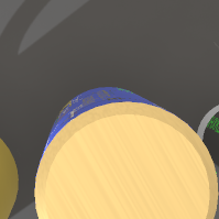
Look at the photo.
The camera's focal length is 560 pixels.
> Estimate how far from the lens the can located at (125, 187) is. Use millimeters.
198
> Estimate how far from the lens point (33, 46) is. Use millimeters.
312
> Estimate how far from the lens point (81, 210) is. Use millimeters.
197
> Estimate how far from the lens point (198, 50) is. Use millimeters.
318
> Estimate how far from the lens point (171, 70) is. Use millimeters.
318
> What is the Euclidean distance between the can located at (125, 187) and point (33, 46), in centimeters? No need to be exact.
14
